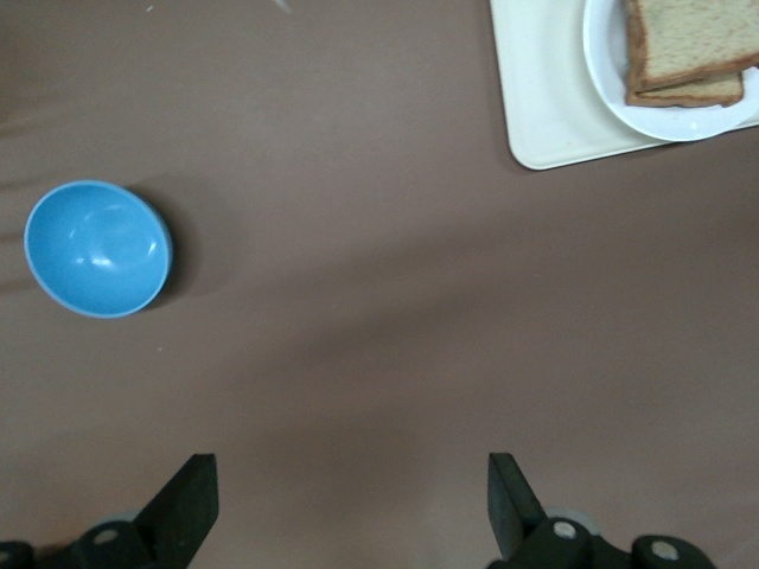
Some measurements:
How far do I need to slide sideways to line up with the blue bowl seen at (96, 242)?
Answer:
Left by 11 inches.
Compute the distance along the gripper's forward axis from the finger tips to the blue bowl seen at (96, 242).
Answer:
Roughly 13 inches.
